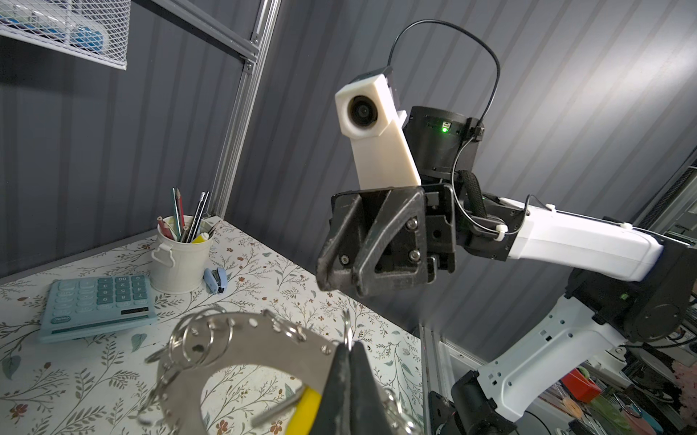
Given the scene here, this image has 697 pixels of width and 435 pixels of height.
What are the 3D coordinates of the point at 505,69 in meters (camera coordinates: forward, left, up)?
(0.548, -0.352, 0.313)

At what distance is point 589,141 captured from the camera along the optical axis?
546 millimetres

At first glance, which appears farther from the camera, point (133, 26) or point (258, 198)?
point (258, 198)

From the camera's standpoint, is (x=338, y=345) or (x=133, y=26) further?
(x=133, y=26)

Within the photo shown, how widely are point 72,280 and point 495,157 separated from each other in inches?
34.08

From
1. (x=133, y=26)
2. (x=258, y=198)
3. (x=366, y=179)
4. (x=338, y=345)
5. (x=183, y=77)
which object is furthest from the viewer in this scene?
(x=258, y=198)

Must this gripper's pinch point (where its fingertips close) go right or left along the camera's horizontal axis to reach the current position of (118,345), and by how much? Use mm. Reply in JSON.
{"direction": "left", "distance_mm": 345}

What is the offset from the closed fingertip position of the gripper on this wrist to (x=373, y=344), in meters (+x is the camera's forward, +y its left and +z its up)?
(0.496, -0.061, -0.236)

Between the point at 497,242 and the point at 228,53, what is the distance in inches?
26.96

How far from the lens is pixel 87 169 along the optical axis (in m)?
0.431

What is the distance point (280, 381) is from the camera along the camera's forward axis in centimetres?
42.4

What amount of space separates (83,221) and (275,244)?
432mm

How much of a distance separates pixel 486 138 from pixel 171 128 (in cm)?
72.9

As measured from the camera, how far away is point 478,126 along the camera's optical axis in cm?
23.8

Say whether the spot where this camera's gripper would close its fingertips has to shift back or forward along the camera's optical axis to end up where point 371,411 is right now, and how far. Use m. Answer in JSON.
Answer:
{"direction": "back", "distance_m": 0.031}

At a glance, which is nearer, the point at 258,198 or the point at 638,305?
the point at 638,305

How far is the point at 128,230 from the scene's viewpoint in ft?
1.833

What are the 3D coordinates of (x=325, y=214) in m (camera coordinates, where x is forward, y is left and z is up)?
(0.730, 0.070, 0.010)

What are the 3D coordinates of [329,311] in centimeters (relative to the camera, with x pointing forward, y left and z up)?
(62.6, 4.8, -22.4)

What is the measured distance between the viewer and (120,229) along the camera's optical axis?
1.768 feet

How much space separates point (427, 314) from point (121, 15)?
836 millimetres

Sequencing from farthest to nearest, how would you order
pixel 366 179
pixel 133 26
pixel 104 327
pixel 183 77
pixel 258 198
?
1. pixel 258 198
2. pixel 183 77
3. pixel 133 26
4. pixel 104 327
5. pixel 366 179

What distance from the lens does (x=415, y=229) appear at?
0.174 meters

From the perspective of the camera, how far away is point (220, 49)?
56.8cm

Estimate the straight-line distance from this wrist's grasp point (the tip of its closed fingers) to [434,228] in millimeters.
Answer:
127

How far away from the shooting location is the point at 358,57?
61.0 centimetres

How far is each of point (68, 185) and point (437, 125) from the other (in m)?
0.591
